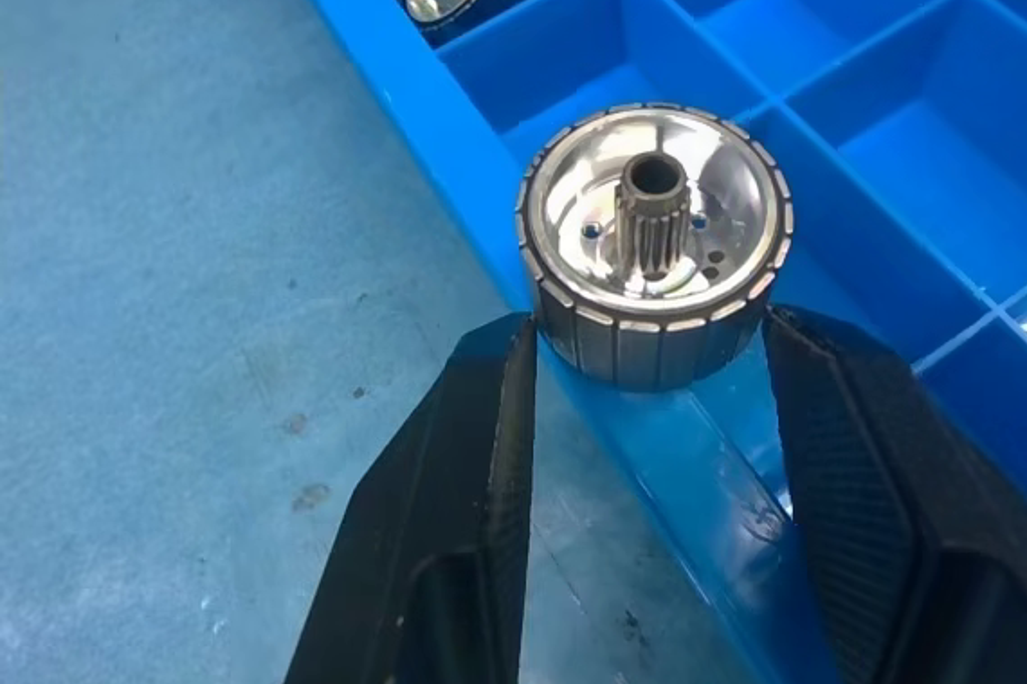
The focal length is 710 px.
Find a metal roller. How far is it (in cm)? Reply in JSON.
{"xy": [654, 215], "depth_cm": 9.5}
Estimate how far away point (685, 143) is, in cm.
10.8
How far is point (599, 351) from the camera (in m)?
0.101
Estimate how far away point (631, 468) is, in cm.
9.9
